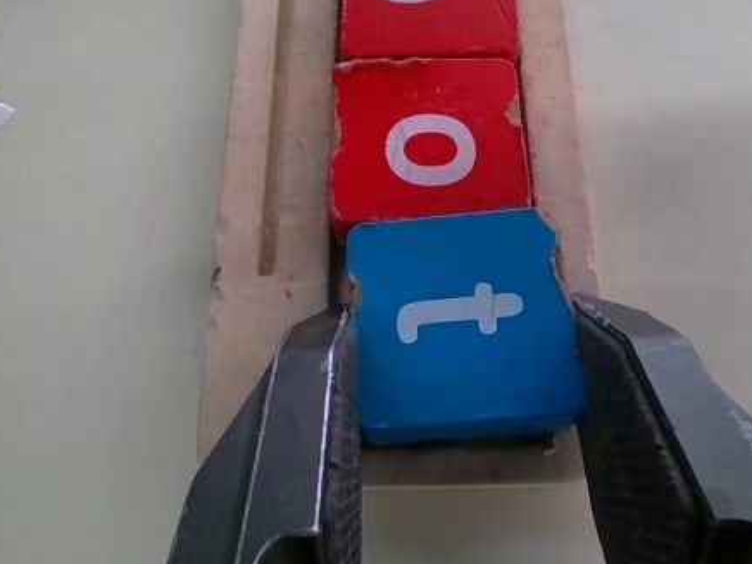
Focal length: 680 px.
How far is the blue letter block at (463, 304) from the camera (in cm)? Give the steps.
True size ≈ 3.2 cm
Opposite edges: (457, 216), (474, 437)
Size in the image = √((474 - 457)² + (437 - 216)²) = 222 px
Depth = focal length · true size / size in the image = 680 · 3.2 / 222 = 9.8 cm
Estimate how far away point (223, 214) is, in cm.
11.6
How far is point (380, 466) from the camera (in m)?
0.100
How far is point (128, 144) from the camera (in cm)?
12.5
